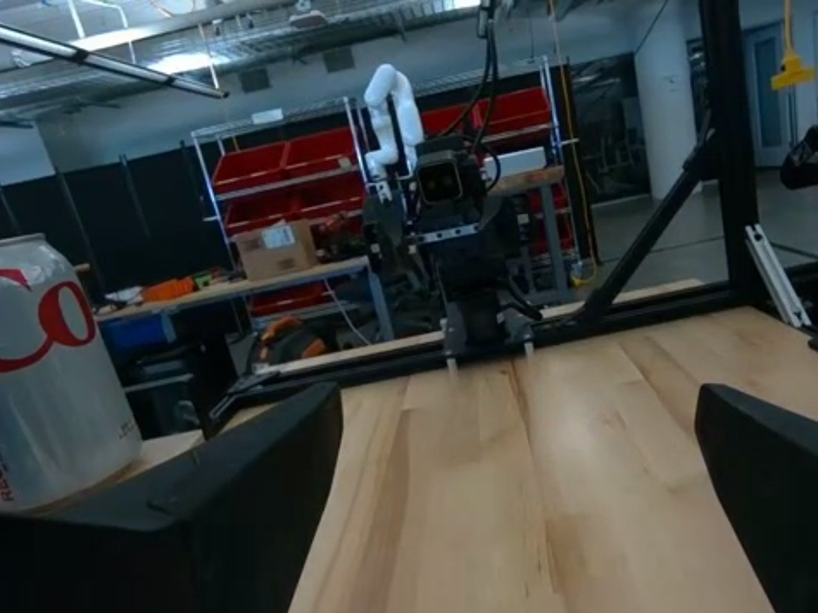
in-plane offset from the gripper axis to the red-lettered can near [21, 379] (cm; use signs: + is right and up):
-21, -5
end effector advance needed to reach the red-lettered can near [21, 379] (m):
0.12
